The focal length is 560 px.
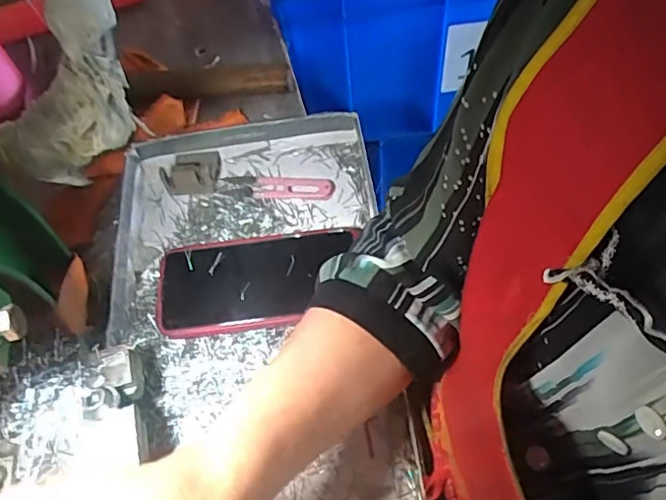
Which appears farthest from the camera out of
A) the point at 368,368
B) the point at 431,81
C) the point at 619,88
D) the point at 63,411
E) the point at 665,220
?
the point at 431,81

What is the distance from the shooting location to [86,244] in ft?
1.622

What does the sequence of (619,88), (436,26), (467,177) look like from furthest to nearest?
(436,26)
(467,177)
(619,88)

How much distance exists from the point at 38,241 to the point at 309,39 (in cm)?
34.2

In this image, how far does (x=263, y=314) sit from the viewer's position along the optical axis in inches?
16.75

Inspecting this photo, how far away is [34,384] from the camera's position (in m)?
0.352

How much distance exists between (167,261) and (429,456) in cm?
24.8

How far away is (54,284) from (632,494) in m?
0.408

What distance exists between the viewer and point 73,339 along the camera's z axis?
380mm

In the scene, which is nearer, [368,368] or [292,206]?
[368,368]

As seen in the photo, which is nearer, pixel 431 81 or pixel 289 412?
pixel 289 412

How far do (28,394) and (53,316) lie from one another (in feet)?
0.163

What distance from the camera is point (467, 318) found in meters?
0.308

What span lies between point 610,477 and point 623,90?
170 millimetres

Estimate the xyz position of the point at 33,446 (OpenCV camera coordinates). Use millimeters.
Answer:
(-176, 116, 336)

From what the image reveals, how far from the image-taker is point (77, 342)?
0.381 m

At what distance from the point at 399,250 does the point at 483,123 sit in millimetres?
100

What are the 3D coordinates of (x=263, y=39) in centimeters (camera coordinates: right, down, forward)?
(-7.6, -23.1, 61.5)

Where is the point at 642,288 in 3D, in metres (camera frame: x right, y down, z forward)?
(0.105, 0.013, 0.183)

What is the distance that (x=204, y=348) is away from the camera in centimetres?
42.3

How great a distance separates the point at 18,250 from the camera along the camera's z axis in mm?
407

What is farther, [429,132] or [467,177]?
[429,132]

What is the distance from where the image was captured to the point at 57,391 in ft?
1.148
